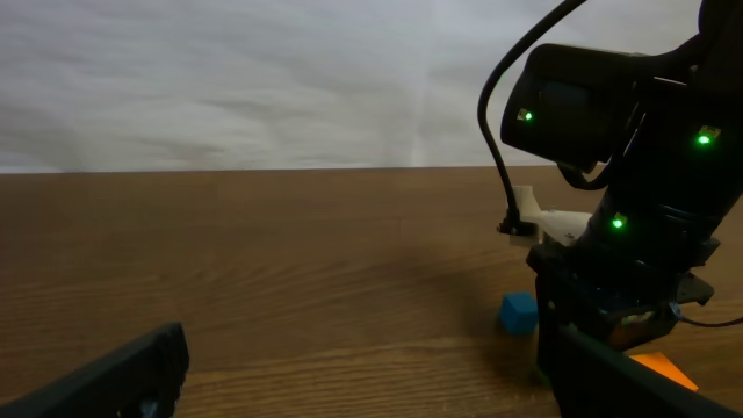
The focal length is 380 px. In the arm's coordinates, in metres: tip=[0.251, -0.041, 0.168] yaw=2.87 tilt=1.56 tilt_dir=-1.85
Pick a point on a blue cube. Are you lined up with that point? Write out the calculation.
Blue cube: pixel (519, 317)
Going straight down, the gripper lands: below the image
Offset right in the image ≈ 0.143 m
Offset up in the image ≈ 0.194 m
Image right, in the arm's axes = (cos(yaw), sin(yaw)) = (cos(2.87), sin(2.87)) = (-0.963, 0.268)
Image up, in the arm's axes = (-sin(yaw), cos(yaw)) = (-0.268, -0.963)
Move = offset right × image right + offset up × image up = 0.143 × (-0.963, 0.268) + 0.194 × (-0.268, -0.963) = (-0.190, -0.148) m
Target = tip + move = (0.251, -0.041) + (-0.190, -0.148) = (0.061, -0.189) m
Distance to move = √((-0.190)² + (-0.148)²) = 0.241 m
Lined up (within 0.02 m)? 0.241 ≥ 0.02, so no
